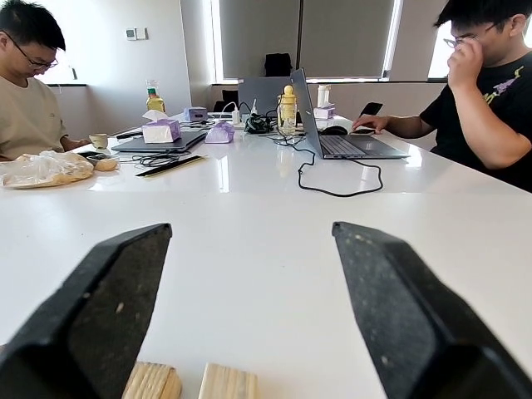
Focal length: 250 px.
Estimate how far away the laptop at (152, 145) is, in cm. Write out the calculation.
Physical span: about 30.1 cm
Edge pixels: (117, 151), (204, 138)
Apparent span = sqrt((204 - 117)^2 + (151 - 138)^2) = 88 px
Depth = focal length * physical span / apparent span = 250 * 30.1 / 88 = 85.5 cm
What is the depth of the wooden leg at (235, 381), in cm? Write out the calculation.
Physical span: about 3.3 cm
Edge pixels: (203, 381), (257, 381)
Apparent span = 257 - 203 = 54 px
Depth = focal length * physical span / apparent span = 250 * 3.3 / 54 = 15.3 cm
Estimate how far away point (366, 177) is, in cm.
56.6
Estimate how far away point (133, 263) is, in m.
0.074
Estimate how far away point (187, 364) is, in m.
0.186
